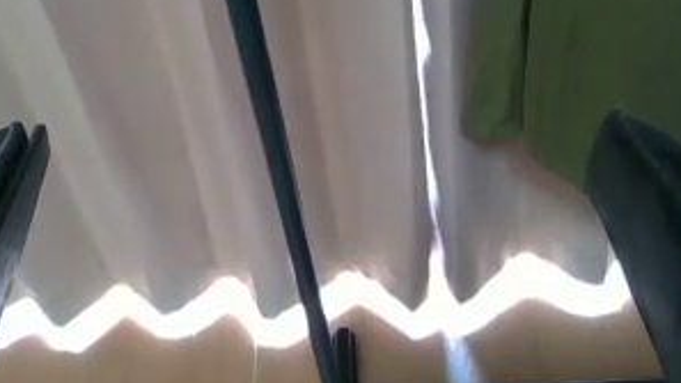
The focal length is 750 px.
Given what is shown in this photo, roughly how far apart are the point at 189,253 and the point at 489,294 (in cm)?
44.0

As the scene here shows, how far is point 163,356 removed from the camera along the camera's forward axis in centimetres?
113.0

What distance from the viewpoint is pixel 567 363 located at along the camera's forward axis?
41.21 inches

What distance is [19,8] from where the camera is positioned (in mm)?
734

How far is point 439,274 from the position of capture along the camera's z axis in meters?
1.05

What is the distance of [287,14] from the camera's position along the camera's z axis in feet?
2.41

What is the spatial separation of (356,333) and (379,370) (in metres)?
0.07

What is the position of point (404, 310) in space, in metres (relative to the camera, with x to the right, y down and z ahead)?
(0.088, 0.171, 1.088)

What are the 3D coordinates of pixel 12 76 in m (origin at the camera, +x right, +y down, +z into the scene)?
(-0.374, -0.131, 0.805)

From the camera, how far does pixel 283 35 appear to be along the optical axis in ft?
2.48

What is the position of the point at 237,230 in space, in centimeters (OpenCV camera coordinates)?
(-14.0, 5.1, 98.1)

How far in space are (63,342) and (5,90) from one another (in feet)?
1.66

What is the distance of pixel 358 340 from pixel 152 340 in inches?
12.99

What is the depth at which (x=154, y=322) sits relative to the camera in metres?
1.17

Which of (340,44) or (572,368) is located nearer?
(340,44)

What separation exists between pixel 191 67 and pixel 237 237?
0.30 m

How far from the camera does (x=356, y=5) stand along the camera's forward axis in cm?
72.2

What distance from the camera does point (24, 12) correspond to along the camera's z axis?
29.12 inches

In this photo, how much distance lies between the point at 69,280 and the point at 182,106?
43.9 centimetres
